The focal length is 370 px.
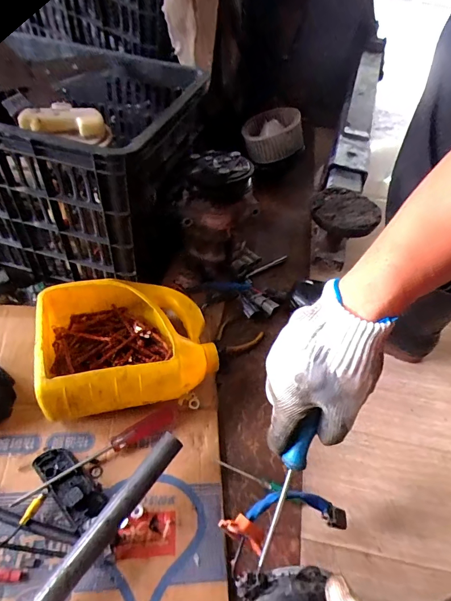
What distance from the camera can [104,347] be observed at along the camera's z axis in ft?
1.701

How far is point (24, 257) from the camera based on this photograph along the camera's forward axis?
24.24 inches

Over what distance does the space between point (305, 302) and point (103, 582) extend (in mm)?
479

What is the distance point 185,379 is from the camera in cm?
46.3

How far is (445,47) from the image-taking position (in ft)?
1.269

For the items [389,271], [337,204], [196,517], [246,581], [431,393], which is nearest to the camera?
[389,271]

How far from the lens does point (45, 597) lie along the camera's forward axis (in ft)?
1.079

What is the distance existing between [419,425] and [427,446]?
0.031 meters

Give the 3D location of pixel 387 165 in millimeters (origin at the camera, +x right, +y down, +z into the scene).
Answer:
(585, -488, 1328)

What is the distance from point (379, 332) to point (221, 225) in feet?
1.296

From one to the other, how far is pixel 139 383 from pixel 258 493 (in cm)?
20.1

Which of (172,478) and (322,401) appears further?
(172,478)

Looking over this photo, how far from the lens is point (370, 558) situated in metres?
0.417

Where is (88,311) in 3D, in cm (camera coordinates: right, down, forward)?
(-21.1, 1.6, 56.4)

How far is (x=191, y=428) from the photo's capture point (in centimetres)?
48.4

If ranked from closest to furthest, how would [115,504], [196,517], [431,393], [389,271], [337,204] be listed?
[389,271] < [115,504] < [196,517] < [431,393] < [337,204]

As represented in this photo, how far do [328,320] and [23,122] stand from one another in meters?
0.459

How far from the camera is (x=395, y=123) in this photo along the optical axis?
4.571 feet

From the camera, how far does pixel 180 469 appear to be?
1.483ft

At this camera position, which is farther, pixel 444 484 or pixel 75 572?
pixel 444 484

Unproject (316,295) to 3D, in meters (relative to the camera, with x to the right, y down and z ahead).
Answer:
(0.161, -0.008, 0.650)

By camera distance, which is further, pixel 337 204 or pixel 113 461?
pixel 337 204

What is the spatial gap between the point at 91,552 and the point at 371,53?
1.635 metres
